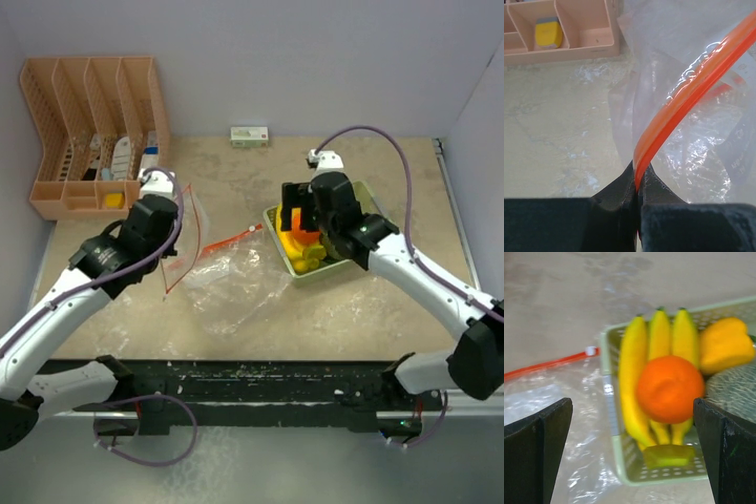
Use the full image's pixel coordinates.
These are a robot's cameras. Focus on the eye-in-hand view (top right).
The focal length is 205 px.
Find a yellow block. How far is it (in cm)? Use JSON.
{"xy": [548, 32], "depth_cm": 36.0}
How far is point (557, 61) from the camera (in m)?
0.407
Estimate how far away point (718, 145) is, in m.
0.362
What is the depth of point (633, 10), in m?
0.403
